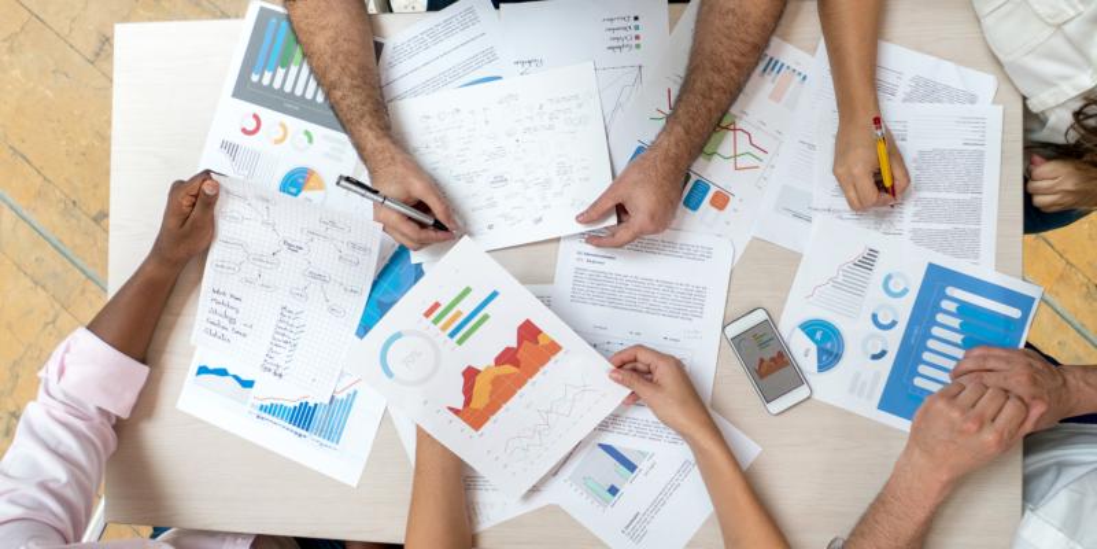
Physically, the black pen at (388, 202) is about 0.14 meters in length.
Judging from the image, the smartphone at (767, 361) is about 0.12 meters long.
The breadth of the paper with blue wave chart at (893, 320) is about 0.22 meters.
For the smartphone at (767, 361), the width is 0.06 meters.
The physical width of the handwritten notes at (512, 151) comes out to 0.21 meters.
Side to side, the width of the black pen at (388, 202) is about 0.01 meters.
